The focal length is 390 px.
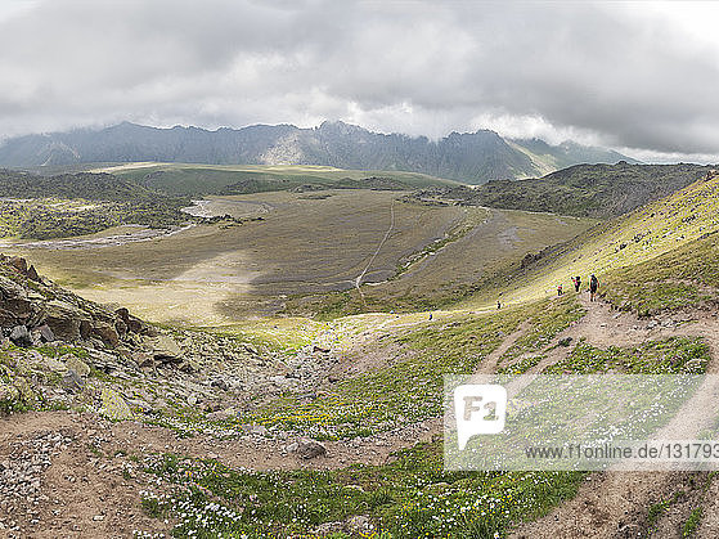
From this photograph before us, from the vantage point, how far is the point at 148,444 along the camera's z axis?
20258 millimetres

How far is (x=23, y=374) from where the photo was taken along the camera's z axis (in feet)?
73.8

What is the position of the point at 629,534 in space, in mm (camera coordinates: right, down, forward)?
(8533, 8374, 12125)

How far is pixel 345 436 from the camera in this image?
2554cm

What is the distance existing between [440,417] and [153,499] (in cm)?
1774

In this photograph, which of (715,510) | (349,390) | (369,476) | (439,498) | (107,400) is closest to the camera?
(715,510)

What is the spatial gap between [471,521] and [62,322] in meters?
33.8

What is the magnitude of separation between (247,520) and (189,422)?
511 inches

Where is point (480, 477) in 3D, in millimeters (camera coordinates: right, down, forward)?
(5340, 9198, 17035)

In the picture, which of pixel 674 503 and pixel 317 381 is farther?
pixel 317 381

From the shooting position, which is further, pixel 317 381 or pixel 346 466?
pixel 317 381

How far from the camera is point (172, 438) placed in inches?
881

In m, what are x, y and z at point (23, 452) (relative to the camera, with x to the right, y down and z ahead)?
(-14.05, 7.67, 16.50)

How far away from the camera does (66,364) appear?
2638cm

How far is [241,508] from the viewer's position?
16.4 m

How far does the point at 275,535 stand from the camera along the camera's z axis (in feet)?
48.9

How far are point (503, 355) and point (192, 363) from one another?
104 feet

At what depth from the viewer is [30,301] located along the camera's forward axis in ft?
104

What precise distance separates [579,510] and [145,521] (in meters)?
15.7

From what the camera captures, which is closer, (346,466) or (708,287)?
(346,466)

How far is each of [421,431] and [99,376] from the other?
2309 centimetres

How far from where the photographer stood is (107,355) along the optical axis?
3245cm

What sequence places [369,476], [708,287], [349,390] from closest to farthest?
[369,476]
[708,287]
[349,390]
